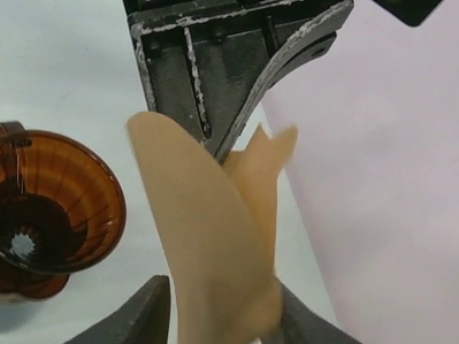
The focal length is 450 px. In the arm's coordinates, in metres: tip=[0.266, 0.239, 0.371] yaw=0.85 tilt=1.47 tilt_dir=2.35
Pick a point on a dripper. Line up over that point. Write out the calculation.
Dripper: pixel (48, 201)
Where the gripper would land: (213, 284)
Offset right in the picture ≈ -0.024 m
Offset up in the picture ≈ 0.140 m
Picture right, in the arm's axes = (cos(yaw), sin(yaw)) = (cos(0.85), sin(0.85)) = (0.660, 0.751)
Picture up, in the arm's axes = (-sin(yaw), cos(yaw)) = (-0.751, 0.660)
Move = offset right × picture right + offset up × picture up = -0.024 × (0.660, 0.751) + 0.140 × (-0.751, 0.660) = (-0.121, 0.074) m
Goal = tip + move = (0.266, 0.239) + (-0.121, 0.074) = (0.145, 0.313) m
Distance to move = √((-0.121)² + 0.074²) = 0.142 m
Lined up before moving (within 0.02 m)? 0.142 ≥ 0.02, so no
